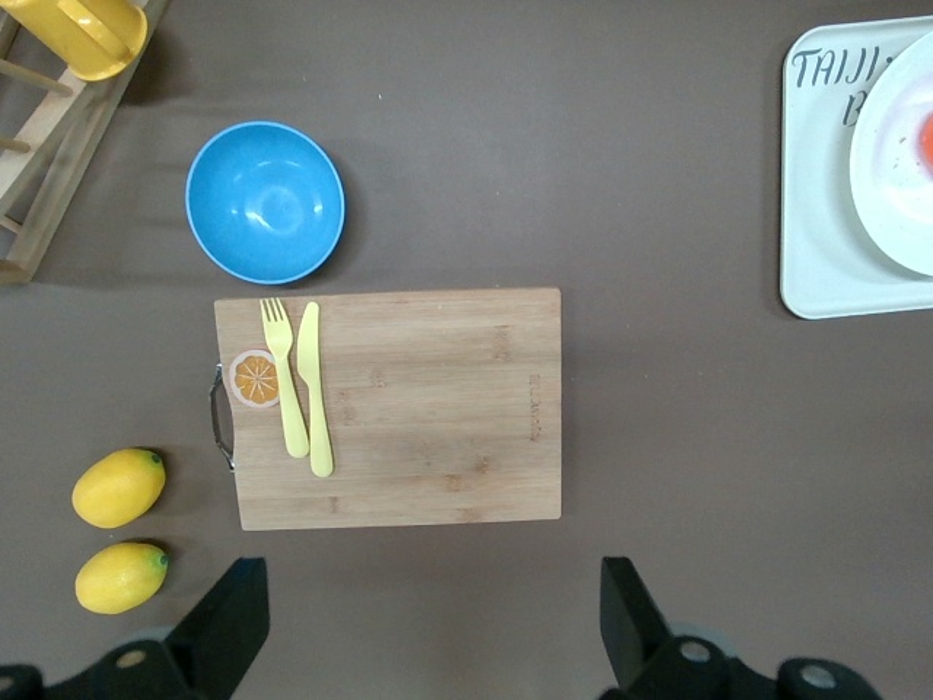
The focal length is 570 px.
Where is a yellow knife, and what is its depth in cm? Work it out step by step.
Position in the image: (309, 336)
Endpoints: (305, 310), (321, 475)
Size in pixels = √((321 - 305)² + (475 - 310)²) = 166 px
Real size ≈ 16.5 cm
Depth = focal length × real size / size in pixels = 570 × 16.5 / 166 = 56.7 cm
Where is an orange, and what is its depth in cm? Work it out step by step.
Position in the image: (254, 379)
Endpoints: (253, 350), (253, 407)
Size in pixels = 407 - 350 = 57 px
Real size ≈ 5.6 cm
Depth = focal length × real size / size in pixels = 570 × 5.6 / 57 = 56.0 cm
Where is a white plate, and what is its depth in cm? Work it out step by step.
Position in the image: (889, 168)
Endpoints: (891, 64), (891, 257)
Size in pixels = 257 - 64 = 193 px
Real size ≈ 17.5 cm
Depth = focal length × real size / size in pixels = 570 × 17.5 / 193 = 51.7 cm
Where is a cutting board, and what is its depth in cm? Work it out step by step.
Position in the image: (442, 379)
Endpoints: (232, 414), (560, 403)
Size in pixels = √((560 - 232)² + (414 - 403)²) = 328 px
Real size ≈ 32.3 cm
Depth = focal length × real size / size in pixels = 570 × 32.3 / 328 = 56.1 cm
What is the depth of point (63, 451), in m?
0.571
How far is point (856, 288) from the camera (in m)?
0.554
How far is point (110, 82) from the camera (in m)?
0.473
